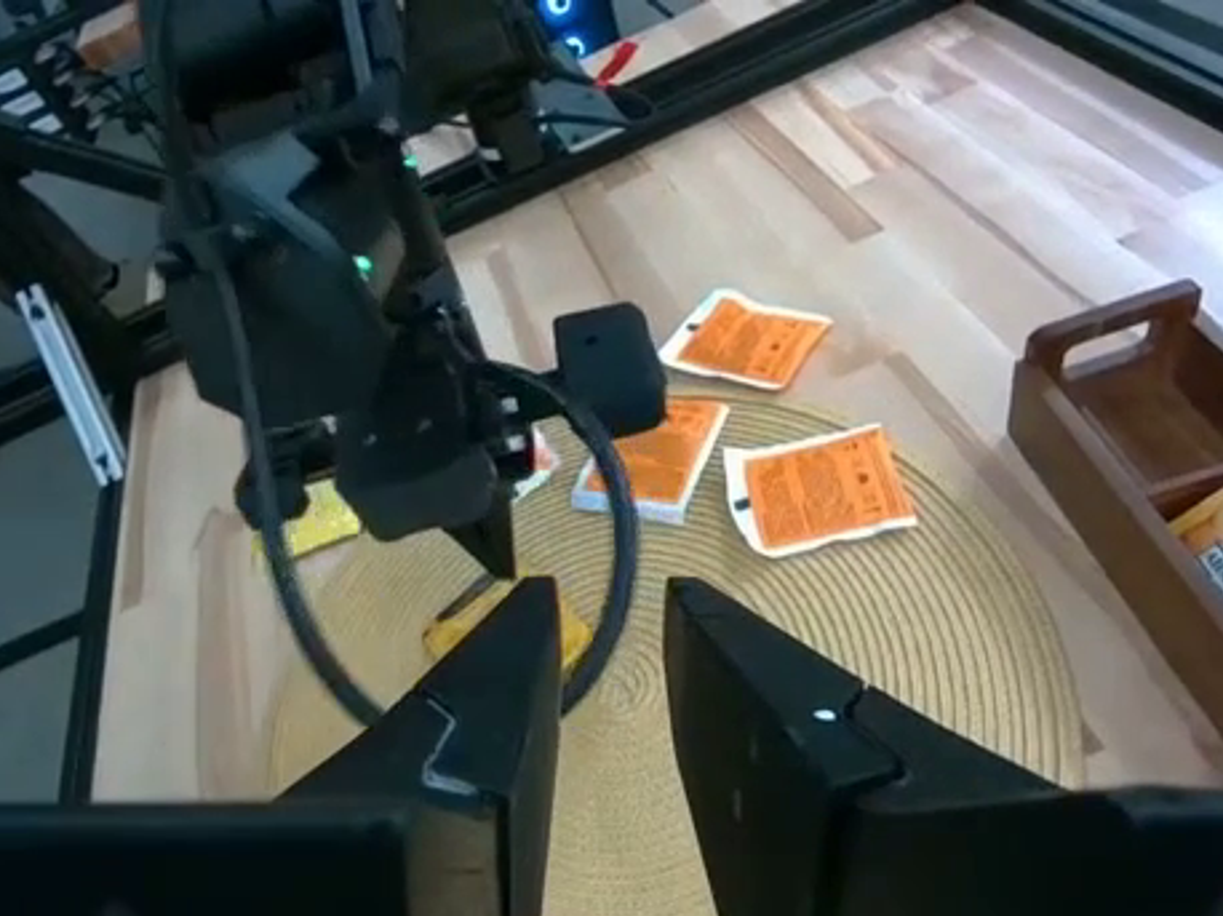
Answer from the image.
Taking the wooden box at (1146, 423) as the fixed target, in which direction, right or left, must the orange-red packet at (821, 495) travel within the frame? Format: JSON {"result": "right"}
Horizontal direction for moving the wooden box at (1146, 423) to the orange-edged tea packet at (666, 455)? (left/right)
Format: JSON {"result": "left"}
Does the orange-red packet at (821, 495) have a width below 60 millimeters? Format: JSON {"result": false}
